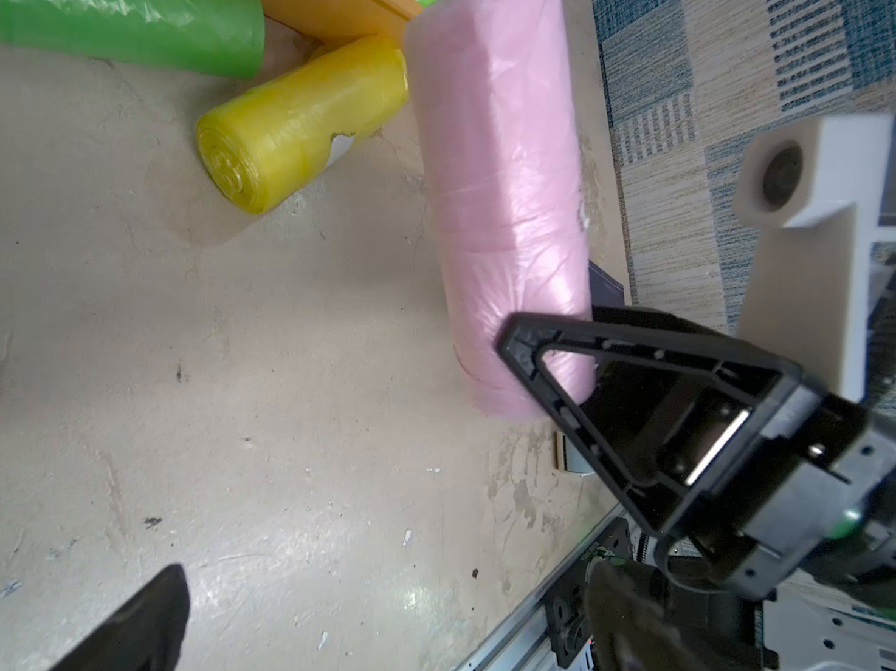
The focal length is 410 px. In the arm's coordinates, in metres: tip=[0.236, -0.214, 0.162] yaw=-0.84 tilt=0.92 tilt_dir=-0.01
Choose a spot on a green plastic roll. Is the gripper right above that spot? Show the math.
Green plastic roll: pixel (200, 33)
Spot straight below the gripper: (199, 494)
Offset right in the picture: about -0.026 m
Offset up in the picture: about 0.196 m
Picture right, in the arm's axes = (cos(yaw), sin(yaw)) = (cos(-0.84), sin(-0.84)) = (0.667, -0.745)
Picture up, in the arm's axes = (-sin(yaw), cos(yaw)) = (0.745, 0.667)
Move = offset right * picture right + offset up * picture up = -0.026 * (0.667, -0.745) + 0.196 * (0.745, 0.667) = (0.129, 0.150) m
New position = tip + move = (0.236, -0.214) + (0.129, 0.150) = (0.365, -0.064) m
Length of the move = sqrt(0.129^2 + 0.150^2) = 0.198 m
Lined up (within 0.02 m)? 0.198 >= 0.02, so no
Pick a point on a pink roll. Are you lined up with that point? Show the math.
Pink roll: pixel (484, 44)
Spot straight below the gripper: (199, 494)
Offset right in the picture: about 0.030 m
Offset up in the picture: about 0.145 m
Picture right, in the arm's axes = (cos(yaw), sin(yaw)) = (cos(-0.84), sin(-0.84)) = (0.667, -0.745)
Picture up, in the arm's axes = (-sin(yaw), cos(yaw)) = (0.745, 0.667)
Move = offset right * picture right + offset up * picture up = 0.030 * (0.667, -0.745) + 0.145 * (0.745, 0.667) = (0.128, 0.074) m
New position = tip + move = (0.236, -0.214) + (0.128, 0.074) = (0.364, -0.140) m
Length of the move = sqrt(0.128^2 + 0.074^2) = 0.148 m
Lined up (within 0.02 m)? 0.148 >= 0.02, so no
